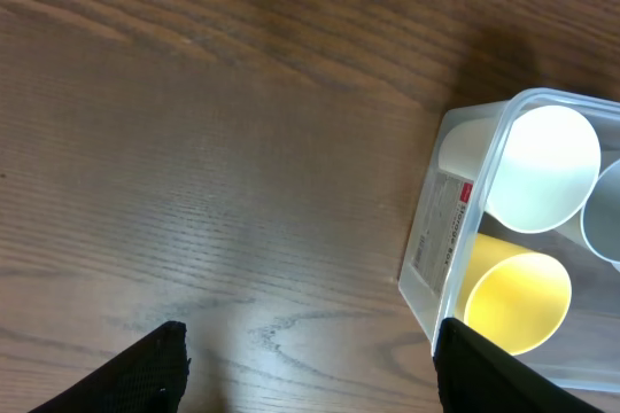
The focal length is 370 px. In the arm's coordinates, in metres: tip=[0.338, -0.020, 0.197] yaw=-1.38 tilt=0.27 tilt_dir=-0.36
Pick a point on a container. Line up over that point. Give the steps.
Container: at (603, 355)
Going straight down, the gripper lands at: (264, 190)
Offset right in the picture: about 0.349 m
Offset up in the picture: about -0.179 m
Picture right, in the arm's axes = (cos(yaw), sin(yaw)) = (cos(-1.38), sin(-1.38)) = (0.190, -0.982)
Picture up, in the arm's axes = (-sin(yaw), cos(yaw)) = (0.982, 0.190)
Move = offset right * picture right + offset up * picture up = 0.349 * (0.190, -0.982) + (-0.179) * (0.982, 0.190) = (-0.109, -0.377) m
New position = tip + move = (0.338, -0.020) + (-0.109, -0.377) = (0.229, -0.397) m
Distance to move = sqrt((-0.109)^2 + (-0.377)^2) = 0.392 m
Lined up before the move (within 0.02 m)? 0.392 >= 0.02, so no
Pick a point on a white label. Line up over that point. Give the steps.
White label: at (447, 196)
Going straight down, the gripper lands at: (264, 190)
Offset right in the picture: about 0.124 m
Offset up in the picture: about 0.005 m
Picture right, in the arm's axes = (cos(yaw), sin(yaw)) = (cos(-1.38), sin(-1.38)) = (0.190, -0.982)
Picture up, in the arm's axes = (-sin(yaw), cos(yaw)) = (0.982, 0.190)
Move = offset right * picture right + offset up * picture up = 0.124 * (0.190, -0.982) + 0.005 * (0.982, 0.190) = (0.028, -0.121) m
New position = tip + move = (0.338, -0.020) + (0.028, -0.121) = (0.366, -0.141) m
Distance to move = sqrt(0.028^2 + (-0.121)^2) = 0.124 m
Lined up before the move (within 0.02 m)? 0.124 >= 0.02, so no
